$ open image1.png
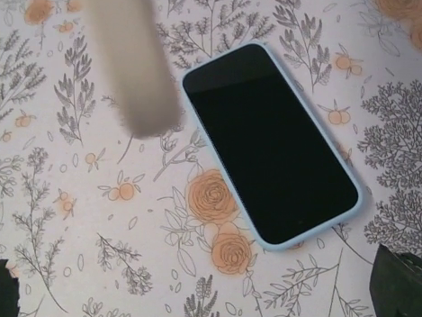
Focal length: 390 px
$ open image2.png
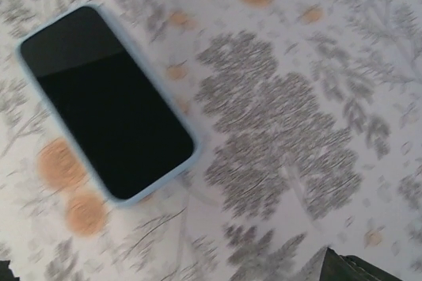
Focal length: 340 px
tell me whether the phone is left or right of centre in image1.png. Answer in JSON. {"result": "right"}
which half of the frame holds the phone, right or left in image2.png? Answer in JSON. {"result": "left"}
